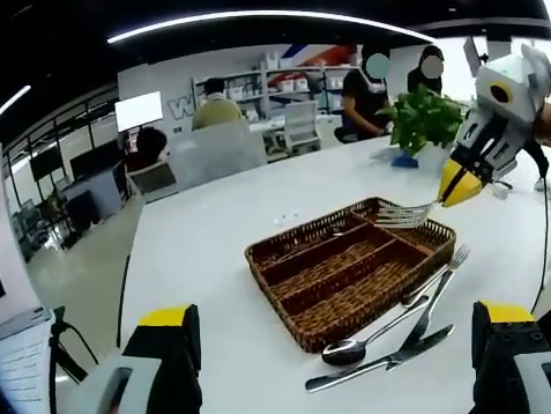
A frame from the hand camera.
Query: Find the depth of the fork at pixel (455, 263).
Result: 36.2 cm, roughly.
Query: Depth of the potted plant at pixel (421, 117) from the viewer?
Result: Approximately 67.6 cm.
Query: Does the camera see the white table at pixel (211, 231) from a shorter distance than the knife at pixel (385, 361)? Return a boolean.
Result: false
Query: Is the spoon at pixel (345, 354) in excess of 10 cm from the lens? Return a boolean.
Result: true
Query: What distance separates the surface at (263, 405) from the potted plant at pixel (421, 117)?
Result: I'd say 87.2 cm.
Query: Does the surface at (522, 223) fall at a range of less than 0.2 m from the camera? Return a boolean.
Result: false
